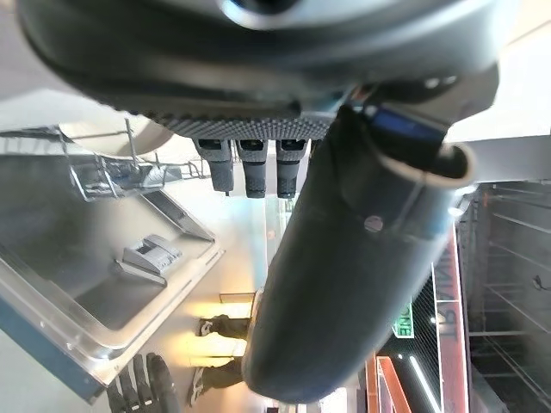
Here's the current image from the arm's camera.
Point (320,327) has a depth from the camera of 7.0 cm.
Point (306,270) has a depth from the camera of 6.7 cm.
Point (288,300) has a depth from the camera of 7.3 cm.
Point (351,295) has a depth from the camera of 6.4 cm.
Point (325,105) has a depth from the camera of 6.3 cm.
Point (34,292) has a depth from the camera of 50.4 cm.
